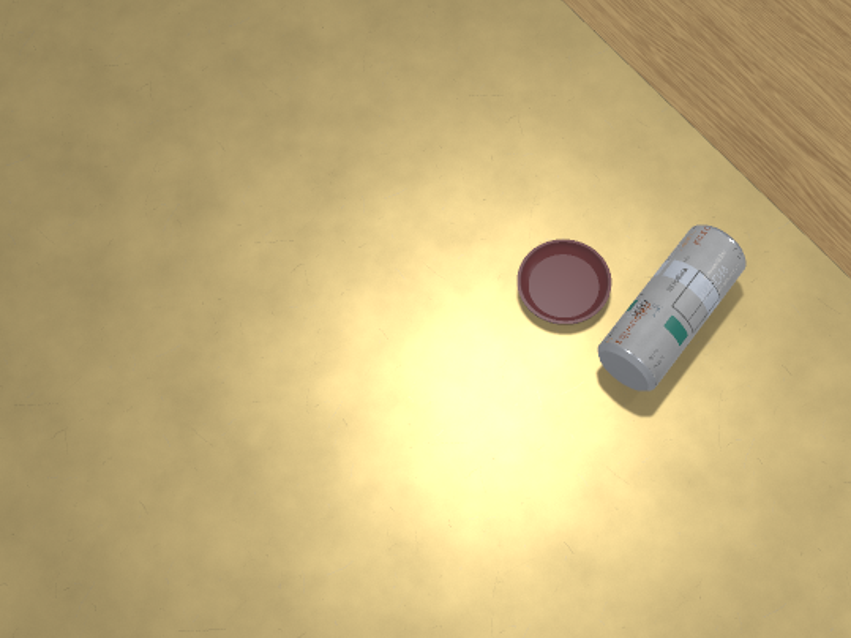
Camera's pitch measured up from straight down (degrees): 25
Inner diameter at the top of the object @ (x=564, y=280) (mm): 70
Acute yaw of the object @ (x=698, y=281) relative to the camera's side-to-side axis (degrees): 52
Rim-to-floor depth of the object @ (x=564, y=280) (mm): 9
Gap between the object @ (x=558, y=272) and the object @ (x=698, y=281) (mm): 22
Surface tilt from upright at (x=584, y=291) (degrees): 90
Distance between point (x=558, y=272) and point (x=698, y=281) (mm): 119
